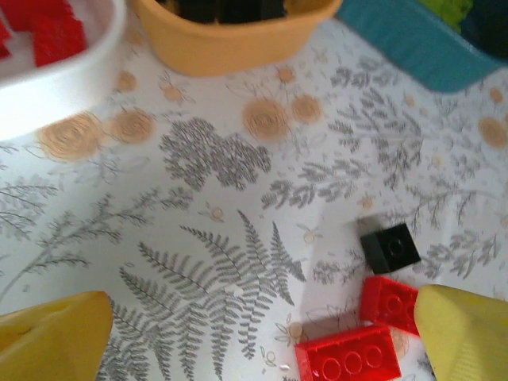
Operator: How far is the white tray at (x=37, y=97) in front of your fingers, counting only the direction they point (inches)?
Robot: 4.2
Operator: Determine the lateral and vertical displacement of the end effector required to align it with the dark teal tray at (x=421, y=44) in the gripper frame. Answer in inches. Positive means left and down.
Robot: -5.9, -2.8
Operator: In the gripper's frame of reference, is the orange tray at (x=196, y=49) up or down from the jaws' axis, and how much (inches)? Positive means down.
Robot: -2.6
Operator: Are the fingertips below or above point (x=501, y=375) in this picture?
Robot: Above
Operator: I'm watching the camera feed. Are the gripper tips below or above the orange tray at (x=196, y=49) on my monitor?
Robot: Below
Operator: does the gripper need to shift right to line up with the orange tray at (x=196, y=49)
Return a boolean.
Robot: False
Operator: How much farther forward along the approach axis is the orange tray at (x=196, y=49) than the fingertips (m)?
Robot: 0.166
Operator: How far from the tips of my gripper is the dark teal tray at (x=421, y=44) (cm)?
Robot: 29.6
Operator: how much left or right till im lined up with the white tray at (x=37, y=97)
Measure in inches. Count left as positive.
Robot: +4.9
